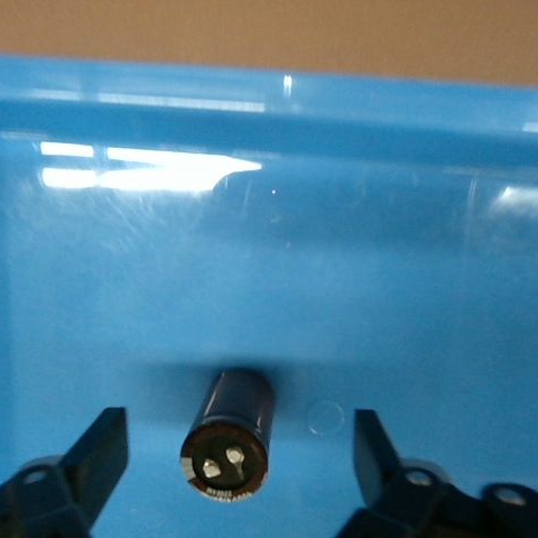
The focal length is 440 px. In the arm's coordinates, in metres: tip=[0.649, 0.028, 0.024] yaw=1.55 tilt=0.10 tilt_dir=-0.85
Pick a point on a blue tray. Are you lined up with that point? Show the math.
Blue tray: pixel (443, 291)
Going straight down, the gripper lands at: (239, 438)
Error right in the image ~ 0.080 m
Error up in the image ~ 0.052 m
Image right, in the arm's axes = (cos(yaw), sin(yaw)) = (cos(1.55), sin(1.55)) = (0.021, 1.000)
Image up, in the arm's axes = (-sin(yaw), cos(yaw)) = (-1.000, 0.021)
Move = error right * image right + error up * image up = 0.080 * (0.021, 1.000) + 0.052 * (-1.000, 0.021) = (-0.050, 0.081) m
Goal = tip + move = (0.649, 0.028) + (-0.050, 0.081) = (0.599, 0.109) m
Distance to move = sqrt((-0.050)**2 + 0.081**2) = 0.095 m
Lined up (within 0.02 m)? 0.095 >= 0.02, so no
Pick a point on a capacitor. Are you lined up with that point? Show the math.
Capacitor: pixel (231, 435)
Going straight down, the gripper lands at: (239, 438)
Error right in the image ~ 0.002 m
Error up in the image ~ 0.016 m
Image right, in the arm's axes = (cos(yaw), sin(yaw)) = (cos(1.55), sin(1.55)) = (0.021, 1.000)
Image up, in the arm's axes = (-sin(yaw), cos(yaw)) = (-1.000, 0.021)
Move = error right * image right + error up * image up = 0.002 * (0.021, 1.000) + 0.016 * (-1.000, 0.021) = (-0.016, 0.002) m
Goal = tip + move = (0.649, 0.028) + (-0.016, 0.002) = (0.633, 0.030) m
Distance to move = sqrt((-0.016)**2 + 0.002**2) = 0.016 m
Lined up (within 0.02 m)? 0.016 < 0.02, so yes
